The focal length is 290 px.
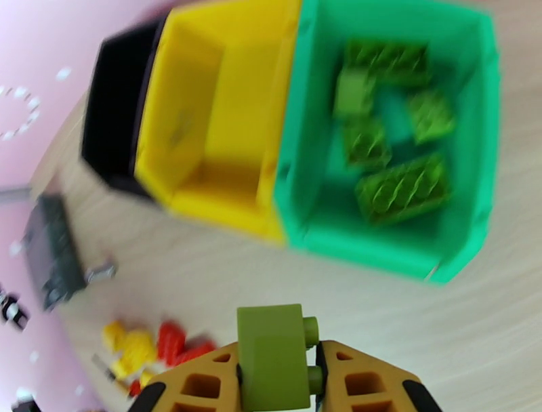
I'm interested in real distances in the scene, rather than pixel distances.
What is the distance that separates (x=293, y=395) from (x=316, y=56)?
6.57 inches

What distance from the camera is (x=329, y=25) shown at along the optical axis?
0.16 metres

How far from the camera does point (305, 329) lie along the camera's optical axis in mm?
77

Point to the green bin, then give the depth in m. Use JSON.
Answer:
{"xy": [366, 253], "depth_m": 0.181}

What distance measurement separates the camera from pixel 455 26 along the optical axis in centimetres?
11.6

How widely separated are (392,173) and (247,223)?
0.11 meters

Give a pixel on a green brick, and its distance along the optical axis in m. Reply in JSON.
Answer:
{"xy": [272, 338], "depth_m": 0.074}

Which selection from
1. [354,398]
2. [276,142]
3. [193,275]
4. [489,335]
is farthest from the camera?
[193,275]

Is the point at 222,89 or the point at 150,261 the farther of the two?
the point at 150,261

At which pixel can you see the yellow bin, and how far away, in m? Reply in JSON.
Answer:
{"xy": [204, 202], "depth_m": 0.223}

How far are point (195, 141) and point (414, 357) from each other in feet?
0.93

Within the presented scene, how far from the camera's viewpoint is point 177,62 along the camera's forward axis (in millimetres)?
200

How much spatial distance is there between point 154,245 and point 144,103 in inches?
7.18

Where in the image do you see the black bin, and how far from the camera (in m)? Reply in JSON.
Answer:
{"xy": [112, 135], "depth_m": 0.279}

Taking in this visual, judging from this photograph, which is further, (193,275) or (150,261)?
(150,261)

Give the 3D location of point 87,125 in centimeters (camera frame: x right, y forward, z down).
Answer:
(-20.9, 24.3, -9.5)

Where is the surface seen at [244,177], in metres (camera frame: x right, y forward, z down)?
(-0.031, 0.254, -0.032)

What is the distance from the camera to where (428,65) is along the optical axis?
16.1 cm

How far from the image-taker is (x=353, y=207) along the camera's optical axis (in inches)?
8.55

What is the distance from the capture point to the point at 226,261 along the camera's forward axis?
278 mm

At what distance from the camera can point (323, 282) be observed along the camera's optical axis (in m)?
0.24
